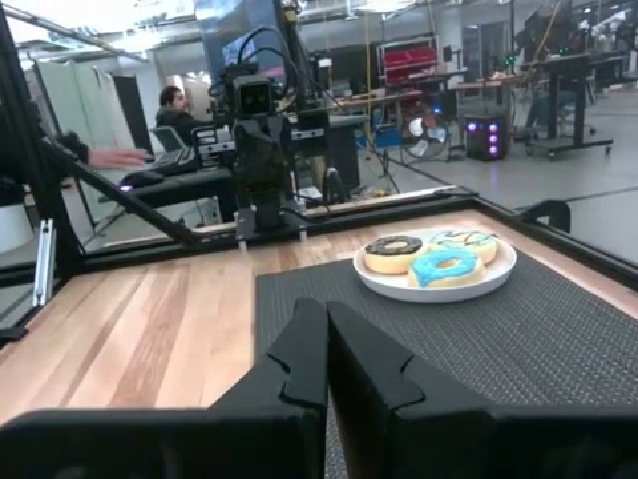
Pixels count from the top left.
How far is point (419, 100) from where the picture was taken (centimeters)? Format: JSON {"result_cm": 387.9}
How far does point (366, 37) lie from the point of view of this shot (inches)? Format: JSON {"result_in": 144.0}
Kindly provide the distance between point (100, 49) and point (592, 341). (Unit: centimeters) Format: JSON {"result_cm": 423.9}
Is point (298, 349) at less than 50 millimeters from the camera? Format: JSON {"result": false}
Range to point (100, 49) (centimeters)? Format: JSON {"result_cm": 361.3}
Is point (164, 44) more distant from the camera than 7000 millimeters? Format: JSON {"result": false}
